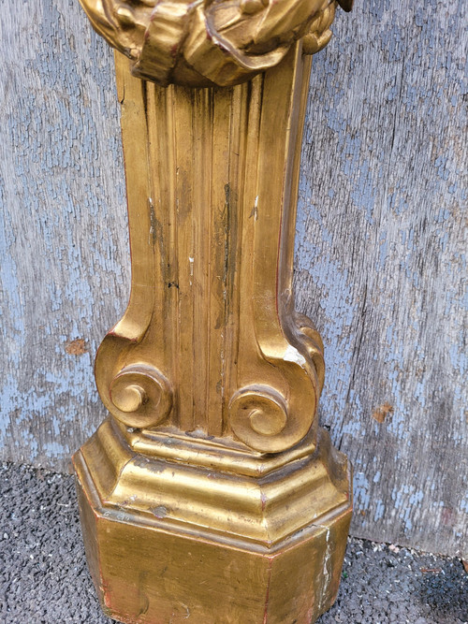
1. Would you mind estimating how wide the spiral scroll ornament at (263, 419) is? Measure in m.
0.056
